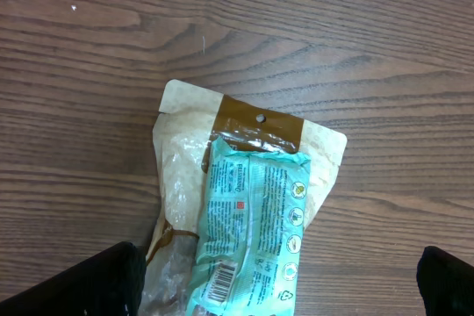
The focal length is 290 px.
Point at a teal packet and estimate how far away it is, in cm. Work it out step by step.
Position in the image: (242, 284)
Edge pixels: (199, 226), (301, 237)
Size in the image = sqrt((301 - 199)**2 + (237 - 226)**2) = 103 px
True size ~ 7.2 cm
Depth = focal length * true size / size in the image = 290 * 7.2 / 103 = 20.3 cm
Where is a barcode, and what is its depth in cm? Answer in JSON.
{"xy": [222, 276], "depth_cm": 19.7}
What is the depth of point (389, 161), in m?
0.262
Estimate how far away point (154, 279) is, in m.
0.202
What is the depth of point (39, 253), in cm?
22.2
